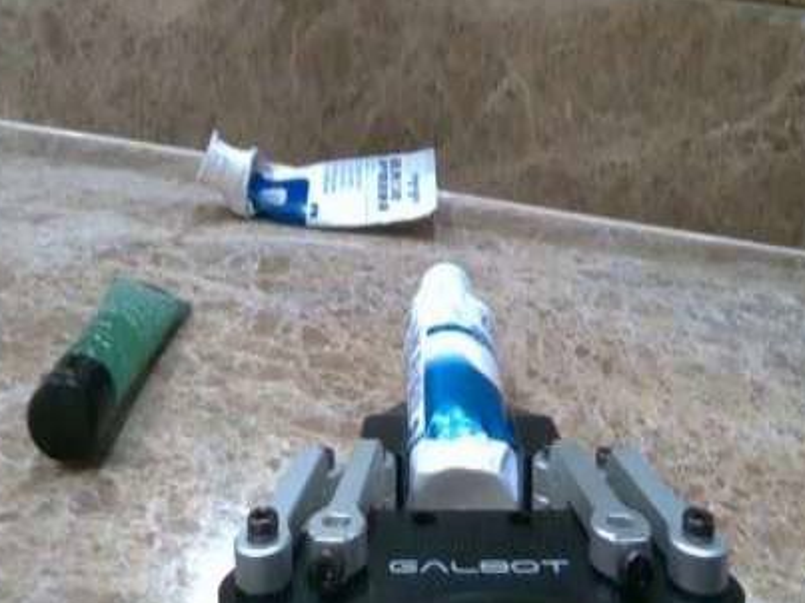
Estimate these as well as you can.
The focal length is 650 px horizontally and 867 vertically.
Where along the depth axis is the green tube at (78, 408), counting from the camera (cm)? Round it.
23 cm.

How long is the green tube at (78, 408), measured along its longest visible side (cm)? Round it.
8 cm.

